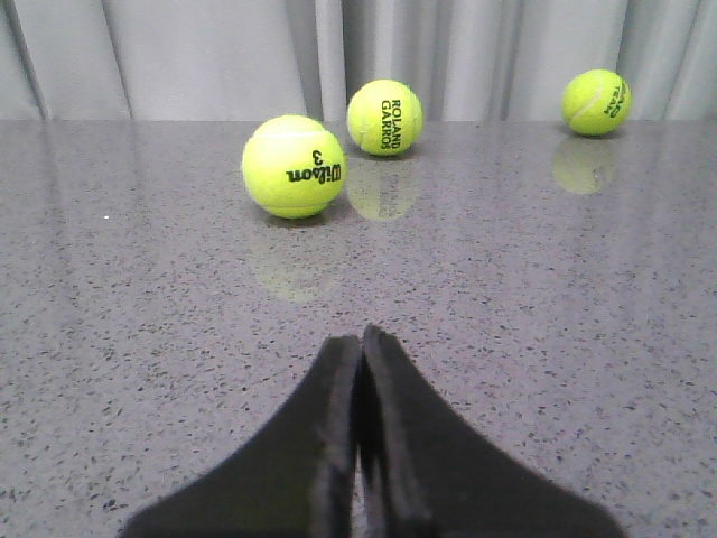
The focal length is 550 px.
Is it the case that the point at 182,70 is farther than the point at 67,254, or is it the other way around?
the point at 182,70

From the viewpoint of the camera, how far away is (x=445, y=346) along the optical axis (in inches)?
9.82

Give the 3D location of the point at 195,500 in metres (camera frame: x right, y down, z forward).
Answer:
(-0.018, 0.029, 0.062)

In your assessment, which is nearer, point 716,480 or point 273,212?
point 716,480

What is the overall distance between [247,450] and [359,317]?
7.76 inches

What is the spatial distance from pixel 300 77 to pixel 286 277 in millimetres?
382

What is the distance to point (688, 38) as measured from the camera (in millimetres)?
610

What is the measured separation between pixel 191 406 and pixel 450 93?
512 mm

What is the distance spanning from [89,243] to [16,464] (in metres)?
0.18

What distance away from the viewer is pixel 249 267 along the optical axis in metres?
0.32

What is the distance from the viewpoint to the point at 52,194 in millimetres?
419

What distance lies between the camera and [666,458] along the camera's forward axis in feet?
0.63

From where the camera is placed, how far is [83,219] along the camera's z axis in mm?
378

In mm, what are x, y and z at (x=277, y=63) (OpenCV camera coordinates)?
(-91, -200, 609)

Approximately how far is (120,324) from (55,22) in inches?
17.91

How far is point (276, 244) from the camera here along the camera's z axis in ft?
1.12

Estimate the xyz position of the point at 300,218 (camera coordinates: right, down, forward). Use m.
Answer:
(-0.040, -0.018, 0.371)

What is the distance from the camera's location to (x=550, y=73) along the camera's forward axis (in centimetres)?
63.2

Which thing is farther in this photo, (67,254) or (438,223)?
(438,223)

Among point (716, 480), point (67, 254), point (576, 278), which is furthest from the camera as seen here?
point (67, 254)

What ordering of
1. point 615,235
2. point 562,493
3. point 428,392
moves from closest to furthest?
1. point 562,493
2. point 428,392
3. point 615,235

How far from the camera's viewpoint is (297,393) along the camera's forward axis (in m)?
0.09

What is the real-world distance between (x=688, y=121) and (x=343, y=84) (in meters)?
0.40
